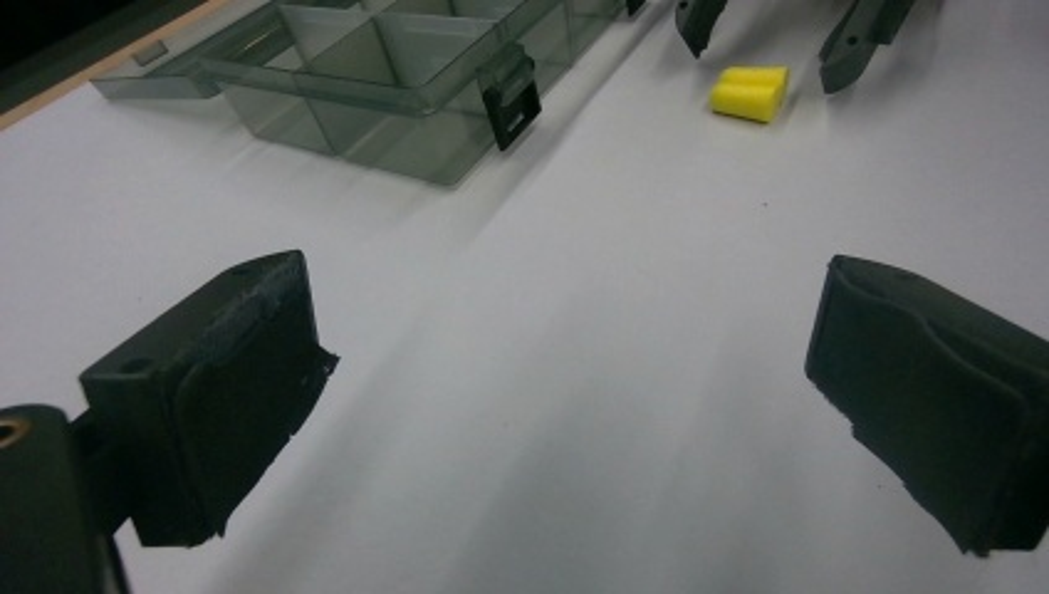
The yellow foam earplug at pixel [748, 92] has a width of 2.5 centimeters.
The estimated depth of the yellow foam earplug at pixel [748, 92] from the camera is 19.4 centimeters.
